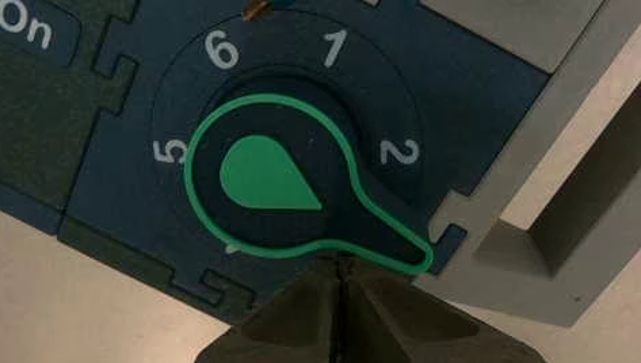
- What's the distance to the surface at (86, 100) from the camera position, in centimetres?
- It's 15.5 cm away.
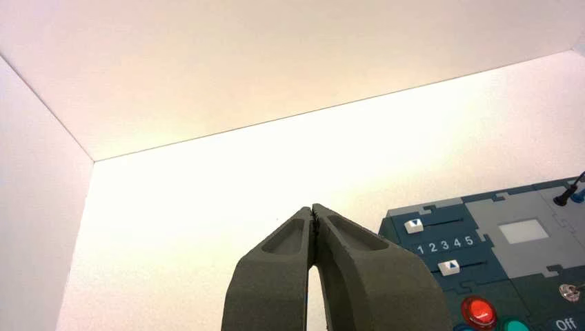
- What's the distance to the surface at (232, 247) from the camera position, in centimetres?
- It's 47.2 cm away.
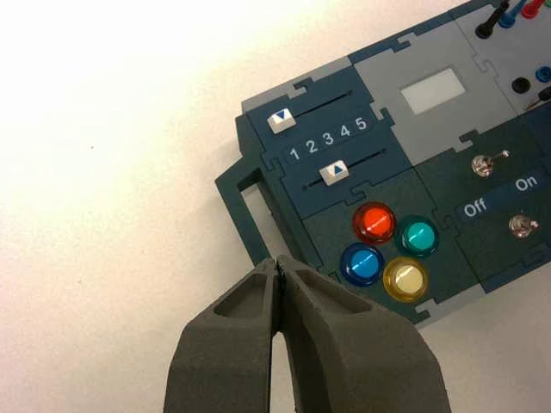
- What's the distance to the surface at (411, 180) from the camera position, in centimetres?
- It's 29.9 cm away.
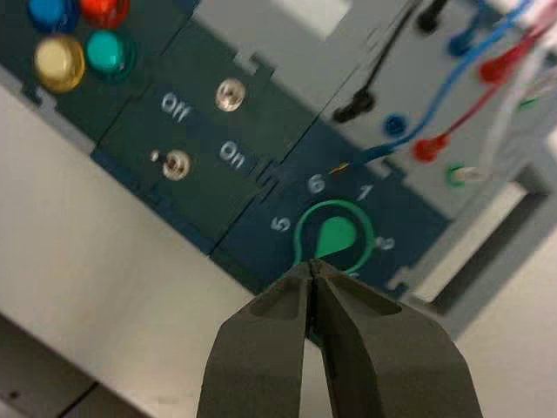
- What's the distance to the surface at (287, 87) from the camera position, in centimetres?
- It's 21.9 cm away.
